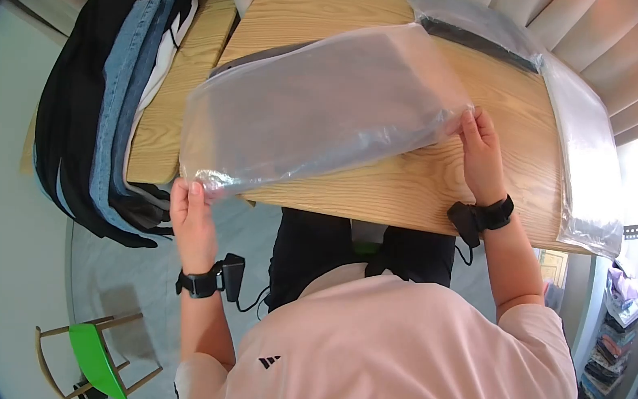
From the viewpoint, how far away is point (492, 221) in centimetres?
27.8

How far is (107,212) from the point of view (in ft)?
1.23

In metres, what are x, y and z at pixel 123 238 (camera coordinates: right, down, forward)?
(-0.618, 0.124, 0.602)

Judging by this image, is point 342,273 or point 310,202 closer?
point 310,202

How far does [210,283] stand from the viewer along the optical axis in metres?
0.31

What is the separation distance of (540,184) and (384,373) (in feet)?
1.51

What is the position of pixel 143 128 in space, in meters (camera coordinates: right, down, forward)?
(-0.368, -0.147, 0.412)

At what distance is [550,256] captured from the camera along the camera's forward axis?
0.86 m

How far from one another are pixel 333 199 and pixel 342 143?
0.10m

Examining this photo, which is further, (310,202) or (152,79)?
(152,79)

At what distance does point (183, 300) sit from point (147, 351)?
131.6cm

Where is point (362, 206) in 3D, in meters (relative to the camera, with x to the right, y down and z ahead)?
(0.062, 0.010, 0.357)

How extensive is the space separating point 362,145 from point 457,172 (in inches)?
7.37

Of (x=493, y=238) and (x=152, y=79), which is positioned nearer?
(x=493, y=238)

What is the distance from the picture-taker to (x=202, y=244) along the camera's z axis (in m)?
0.28

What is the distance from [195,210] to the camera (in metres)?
0.28

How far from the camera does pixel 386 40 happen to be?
30.6 cm

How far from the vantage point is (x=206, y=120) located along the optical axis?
304 mm

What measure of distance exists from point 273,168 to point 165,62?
0.41m

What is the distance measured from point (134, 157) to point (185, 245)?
0.925 feet

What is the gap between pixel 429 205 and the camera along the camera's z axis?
0.35 metres
